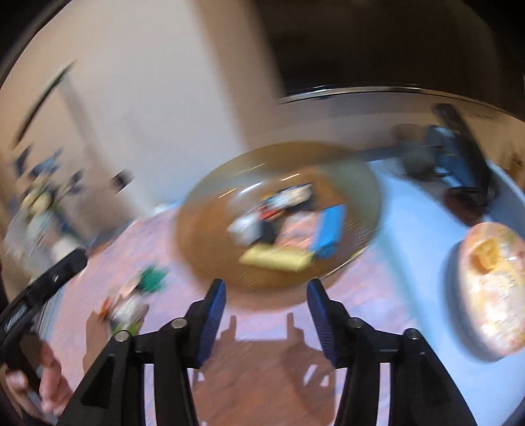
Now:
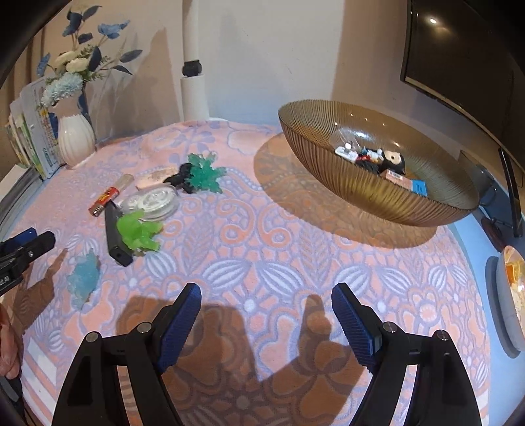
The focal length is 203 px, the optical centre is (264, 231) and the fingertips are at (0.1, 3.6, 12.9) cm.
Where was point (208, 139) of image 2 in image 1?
[154, 238]
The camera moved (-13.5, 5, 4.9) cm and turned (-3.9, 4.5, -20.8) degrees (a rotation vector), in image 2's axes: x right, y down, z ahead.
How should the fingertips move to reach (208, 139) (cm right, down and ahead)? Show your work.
Same point in image 1: (154, 238)
Lens distortion: too large to triangulate
Estimated depth ≈ 27.1 cm
Right of the camera ≈ -8.3 cm
Down from the camera ≈ -13.8 cm
Offset = (right, down, depth) - fingertips = (-8.3, -13.8, 27.1) - (0.1, 3.6, 12.9) = (-8.4, -17.4, 14.2) cm
Would the fingertips close on that exact spot? no
